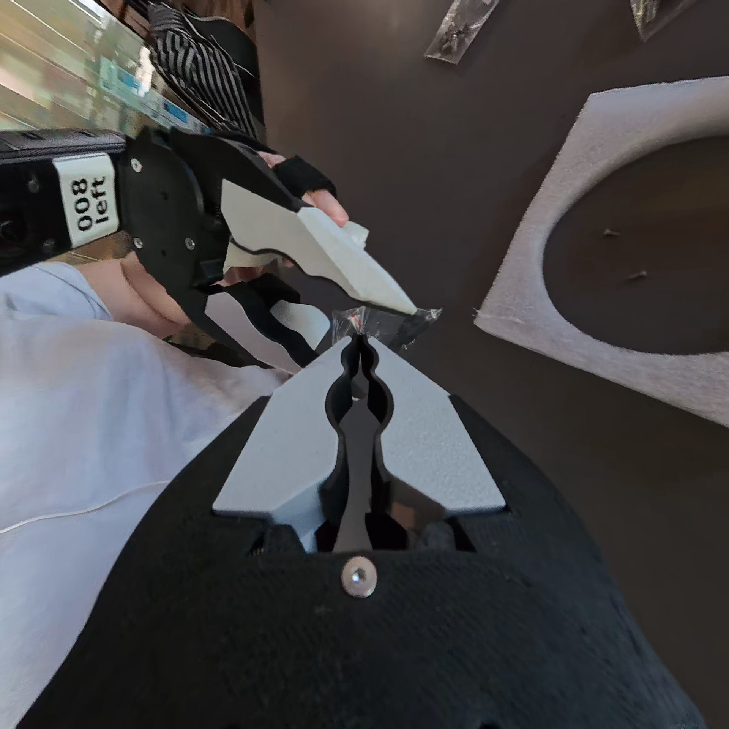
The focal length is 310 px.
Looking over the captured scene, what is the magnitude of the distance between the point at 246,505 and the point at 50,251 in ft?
0.507

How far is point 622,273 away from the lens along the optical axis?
13.6cm

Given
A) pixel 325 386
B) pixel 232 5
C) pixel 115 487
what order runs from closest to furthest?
1. pixel 325 386
2. pixel 115 487
3. pixel 232 5

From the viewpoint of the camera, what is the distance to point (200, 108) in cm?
148.1

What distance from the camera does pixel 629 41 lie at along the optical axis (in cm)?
14.4

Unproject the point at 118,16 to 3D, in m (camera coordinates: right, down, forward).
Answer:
(-3.953, -5.589, 4.917)

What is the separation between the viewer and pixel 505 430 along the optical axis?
0.159m

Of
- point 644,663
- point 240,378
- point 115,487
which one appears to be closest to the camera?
point 644,663

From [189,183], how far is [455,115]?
174mm

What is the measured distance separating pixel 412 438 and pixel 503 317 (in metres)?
0.103

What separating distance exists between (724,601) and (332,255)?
0.625 feet

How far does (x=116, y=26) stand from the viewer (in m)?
2.758

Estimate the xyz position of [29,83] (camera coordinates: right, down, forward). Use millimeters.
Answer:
(-2308, -1935, 2105)

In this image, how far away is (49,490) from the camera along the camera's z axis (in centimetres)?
16.7

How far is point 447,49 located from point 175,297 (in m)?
0.248

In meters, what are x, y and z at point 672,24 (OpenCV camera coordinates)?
(0.135, -0.150, 0.134)

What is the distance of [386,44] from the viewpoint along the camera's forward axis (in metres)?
0.254

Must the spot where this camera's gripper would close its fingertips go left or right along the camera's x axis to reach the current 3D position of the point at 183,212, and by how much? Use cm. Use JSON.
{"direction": "left", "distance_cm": 8.6}

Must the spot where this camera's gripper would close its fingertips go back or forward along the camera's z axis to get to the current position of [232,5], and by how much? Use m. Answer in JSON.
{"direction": "forward", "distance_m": 3.452}

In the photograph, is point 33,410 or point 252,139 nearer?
point 33,410

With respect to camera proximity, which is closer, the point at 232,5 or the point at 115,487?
the point at 115,487

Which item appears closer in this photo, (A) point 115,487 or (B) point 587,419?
(B) point 587,419

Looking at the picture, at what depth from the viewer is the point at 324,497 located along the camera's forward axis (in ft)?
0.229

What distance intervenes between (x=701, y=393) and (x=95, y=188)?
0.869 ft

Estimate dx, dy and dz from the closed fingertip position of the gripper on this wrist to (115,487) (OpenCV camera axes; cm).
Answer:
(-14.7, 8.7, 2.9)

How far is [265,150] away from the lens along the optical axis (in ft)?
0.993

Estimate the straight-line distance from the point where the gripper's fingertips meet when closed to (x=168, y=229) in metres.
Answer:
0.114
